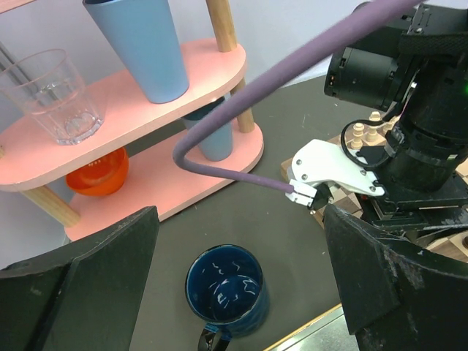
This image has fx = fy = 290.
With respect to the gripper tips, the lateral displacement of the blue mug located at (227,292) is 1.6 cm to the left.
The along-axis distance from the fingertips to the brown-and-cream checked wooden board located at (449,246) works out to 7.6 cm.
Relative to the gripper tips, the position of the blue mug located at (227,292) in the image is lower.
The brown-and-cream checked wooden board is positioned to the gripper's right.
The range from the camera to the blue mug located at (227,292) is 37.9 cm.
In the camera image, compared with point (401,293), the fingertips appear higher.
